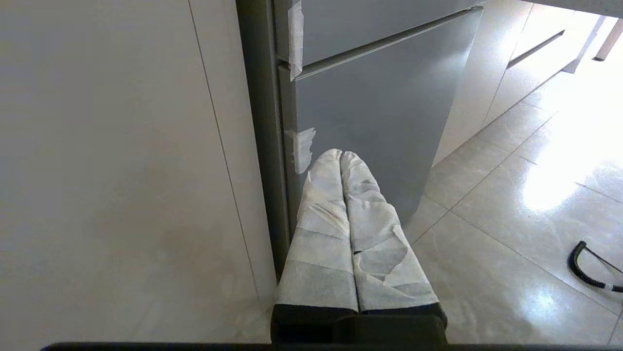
Compared with the pale cabinet at 122,161, is the surface at 227,169 closer to the camera? Answer yes or no.

No

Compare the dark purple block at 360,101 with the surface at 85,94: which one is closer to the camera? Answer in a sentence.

I don't see the dark purple block anywhere in the frame.

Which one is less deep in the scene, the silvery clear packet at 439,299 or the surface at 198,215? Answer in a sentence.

I don't see the silvery clear packet anywhere in the frame.

